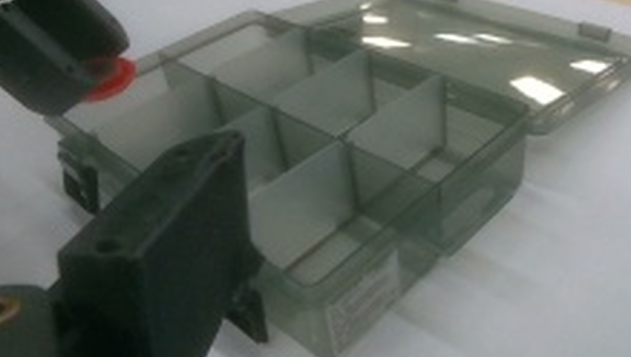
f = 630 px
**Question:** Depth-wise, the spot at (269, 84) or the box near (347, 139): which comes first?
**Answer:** box near (347, 139)

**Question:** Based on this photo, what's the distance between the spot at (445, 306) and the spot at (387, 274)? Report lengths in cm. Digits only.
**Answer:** 3.1

